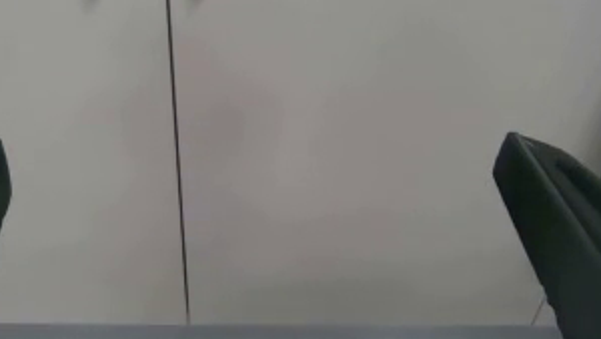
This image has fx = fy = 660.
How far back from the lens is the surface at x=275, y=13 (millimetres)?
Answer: 516 mm.
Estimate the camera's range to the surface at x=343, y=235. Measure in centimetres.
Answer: 68.3 cm.
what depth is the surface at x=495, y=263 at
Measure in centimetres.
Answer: 73.3 cm.
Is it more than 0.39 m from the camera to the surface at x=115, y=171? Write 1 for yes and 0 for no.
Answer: 1
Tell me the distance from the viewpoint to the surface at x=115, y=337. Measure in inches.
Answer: 32.8 in.
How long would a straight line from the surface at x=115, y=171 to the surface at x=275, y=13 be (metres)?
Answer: 0.213 m.
